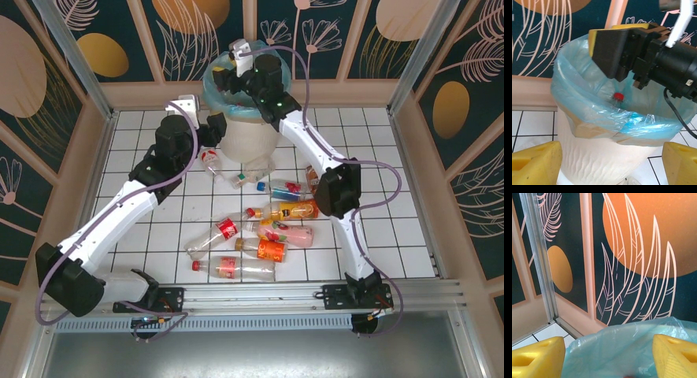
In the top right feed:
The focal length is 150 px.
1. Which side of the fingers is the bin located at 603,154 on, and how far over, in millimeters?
left 13 millimeters
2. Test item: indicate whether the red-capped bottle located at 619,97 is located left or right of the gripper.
right
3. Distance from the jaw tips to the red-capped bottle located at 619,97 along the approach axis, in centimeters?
32.8 centimeters
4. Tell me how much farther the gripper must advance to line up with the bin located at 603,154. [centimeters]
10.4 centimeters
